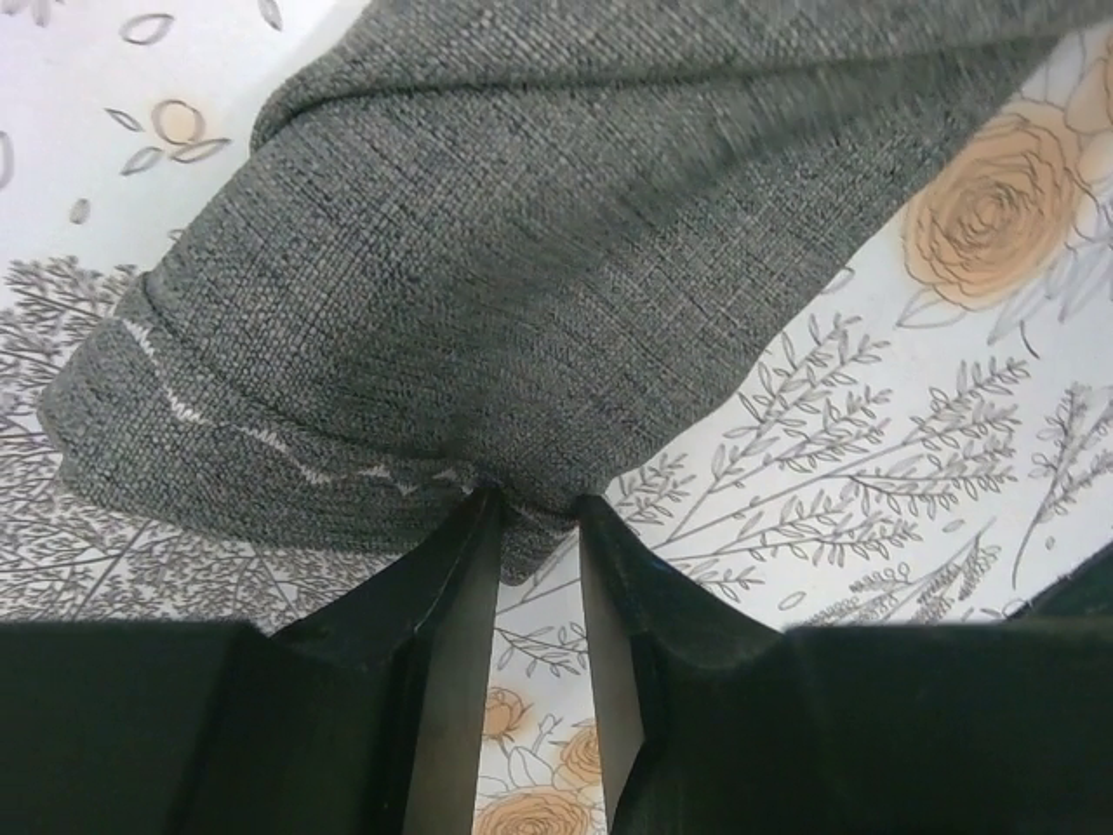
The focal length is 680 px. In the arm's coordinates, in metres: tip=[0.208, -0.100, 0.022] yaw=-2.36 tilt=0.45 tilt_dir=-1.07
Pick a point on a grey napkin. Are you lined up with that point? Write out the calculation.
Grey napkin: pixel (515, 233)
Where the gripper would land: (531, 481)
Error right in the picture: about -0.004 m
Error up in the picture: about 0.059 m
Picture right, in the arm's axes = (cos(yaw), sin(yaw)) = (cos(-2.36), sin(-2.36)) = (-0.710, -0.704)
Picture up, in the arm's axes = (-sin(yaw), cos(yaw)) = (0.704, -0.710)
Move = error right * picture right + error up * picture up = -0.004 * (-0.710, -0.704) + 0.059 * (0.704, -0.710) = (0.044, -0.039) m
Target = tip + move = (0.208, -0.100) + (0.044, -0.039) = (0.252, -0.139) m
Length of the move = sqrt(0.044^2 + (-0.039)^2) = 0.059 m
Lined up (within 0.02 m)? 0.059 >= 0.02, so no
